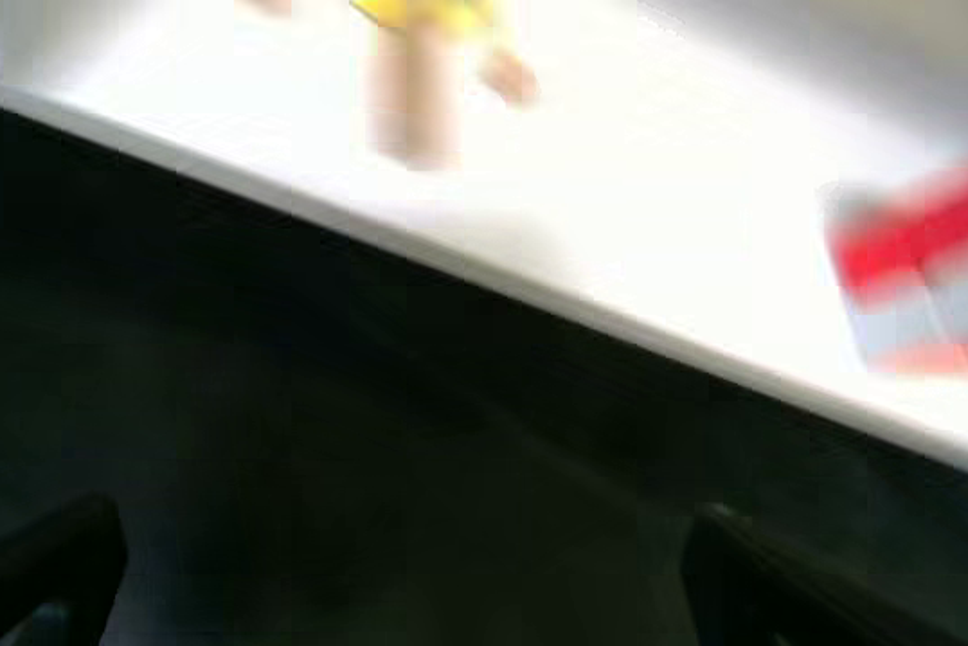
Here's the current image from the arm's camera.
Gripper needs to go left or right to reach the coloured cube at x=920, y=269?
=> Right
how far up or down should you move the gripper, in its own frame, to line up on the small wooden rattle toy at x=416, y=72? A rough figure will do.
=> 6 cm up
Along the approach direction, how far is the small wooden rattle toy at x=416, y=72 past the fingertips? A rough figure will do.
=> 13 cm
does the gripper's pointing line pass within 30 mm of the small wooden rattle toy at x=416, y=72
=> No
